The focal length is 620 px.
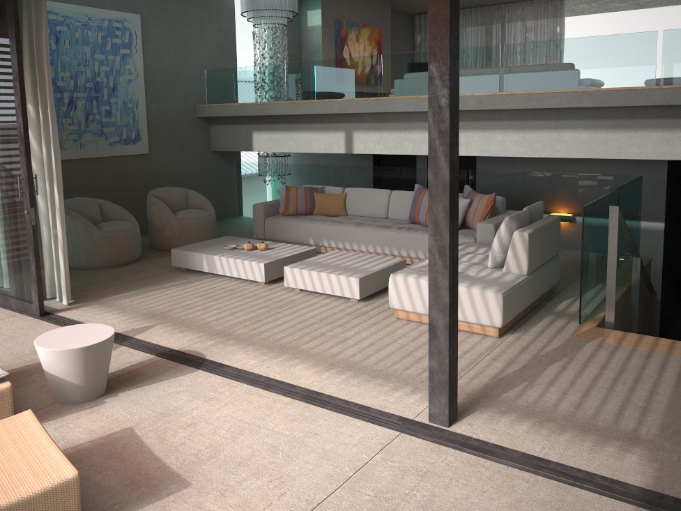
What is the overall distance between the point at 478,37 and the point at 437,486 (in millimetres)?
13415

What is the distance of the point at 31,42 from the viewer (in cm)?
556

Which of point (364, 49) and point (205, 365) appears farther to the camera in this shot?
point (364, 49)

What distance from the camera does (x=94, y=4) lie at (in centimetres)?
822

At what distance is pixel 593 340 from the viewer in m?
4.76

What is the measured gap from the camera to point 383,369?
430cm

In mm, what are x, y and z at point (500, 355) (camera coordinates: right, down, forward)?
(1148, 711, 4513)

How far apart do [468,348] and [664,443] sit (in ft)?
5.11

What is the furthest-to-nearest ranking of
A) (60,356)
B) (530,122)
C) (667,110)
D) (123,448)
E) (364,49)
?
(364,49) > (530,122) > (667,110) > (60,356) > (123,448)

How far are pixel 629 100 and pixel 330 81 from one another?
3993mm

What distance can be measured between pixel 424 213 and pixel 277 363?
11.3 ft

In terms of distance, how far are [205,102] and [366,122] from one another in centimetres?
315

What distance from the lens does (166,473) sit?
317cm

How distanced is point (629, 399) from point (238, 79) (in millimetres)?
7593

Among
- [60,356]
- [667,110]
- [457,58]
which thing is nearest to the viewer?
[457,58]

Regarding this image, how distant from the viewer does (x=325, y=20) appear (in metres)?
11.6

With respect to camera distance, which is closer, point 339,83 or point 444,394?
point 444,394

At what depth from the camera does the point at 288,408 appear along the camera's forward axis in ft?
12.6

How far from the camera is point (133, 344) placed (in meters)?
4.87

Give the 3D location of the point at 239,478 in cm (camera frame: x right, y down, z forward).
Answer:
(-49, 108, 312)

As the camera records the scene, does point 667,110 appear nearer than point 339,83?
Yes

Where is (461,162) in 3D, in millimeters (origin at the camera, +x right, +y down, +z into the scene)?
(1920, -1486, 9717)

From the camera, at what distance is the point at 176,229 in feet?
26.6
